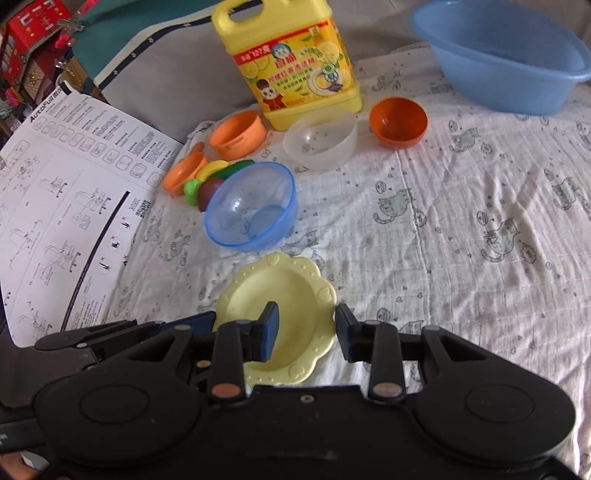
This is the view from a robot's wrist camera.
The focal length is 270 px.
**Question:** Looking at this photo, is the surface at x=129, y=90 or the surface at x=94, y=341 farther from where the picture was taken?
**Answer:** surface at x=129, y=90

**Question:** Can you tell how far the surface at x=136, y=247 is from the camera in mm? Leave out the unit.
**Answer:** 411

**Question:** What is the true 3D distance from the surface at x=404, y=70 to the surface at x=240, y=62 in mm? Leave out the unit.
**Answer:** 245

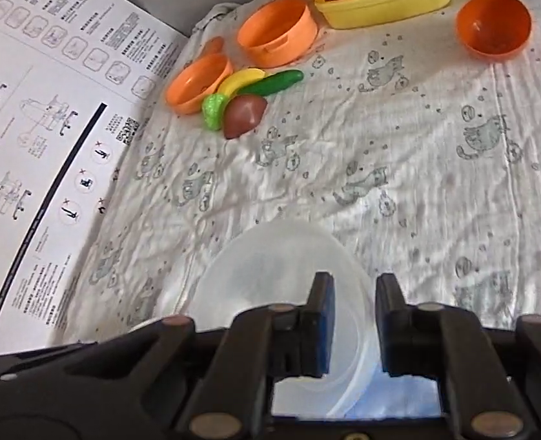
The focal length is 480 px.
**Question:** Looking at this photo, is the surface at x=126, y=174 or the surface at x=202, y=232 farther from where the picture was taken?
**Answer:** surface at x=126, y=174

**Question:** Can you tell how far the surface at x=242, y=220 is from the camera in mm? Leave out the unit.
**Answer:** 412

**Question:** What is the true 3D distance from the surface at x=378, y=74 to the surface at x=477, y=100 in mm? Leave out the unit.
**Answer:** 110

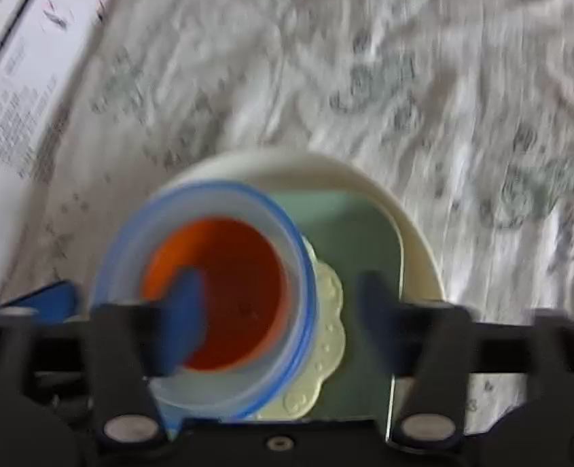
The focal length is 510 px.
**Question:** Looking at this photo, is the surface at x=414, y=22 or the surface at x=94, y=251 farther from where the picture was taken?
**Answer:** surface at x=94, y=251

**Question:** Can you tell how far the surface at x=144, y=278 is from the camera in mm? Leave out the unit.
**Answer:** 215

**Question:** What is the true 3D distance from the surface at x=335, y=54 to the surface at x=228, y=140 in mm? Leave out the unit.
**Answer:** 76

